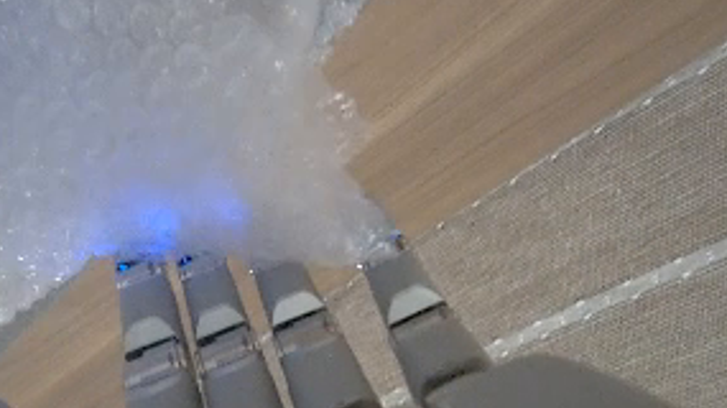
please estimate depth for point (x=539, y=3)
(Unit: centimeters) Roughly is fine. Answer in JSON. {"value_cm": 32}
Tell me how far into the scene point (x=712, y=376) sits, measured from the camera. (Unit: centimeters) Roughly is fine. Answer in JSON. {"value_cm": 43}
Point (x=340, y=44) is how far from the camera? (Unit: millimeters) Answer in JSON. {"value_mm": 269}
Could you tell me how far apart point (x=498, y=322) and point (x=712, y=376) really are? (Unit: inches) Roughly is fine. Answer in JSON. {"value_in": 5}
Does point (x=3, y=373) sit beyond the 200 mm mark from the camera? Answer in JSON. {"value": true}
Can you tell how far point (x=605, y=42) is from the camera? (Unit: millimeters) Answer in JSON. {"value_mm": 382}
